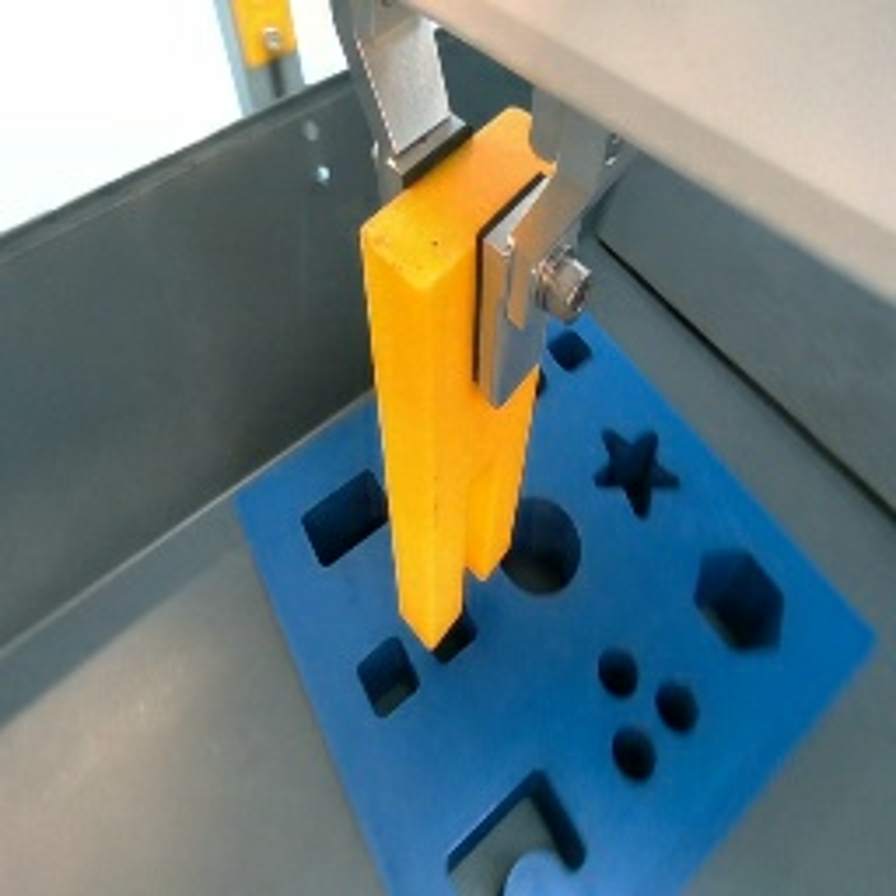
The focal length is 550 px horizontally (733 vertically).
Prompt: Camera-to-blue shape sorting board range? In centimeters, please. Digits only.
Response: 24.9

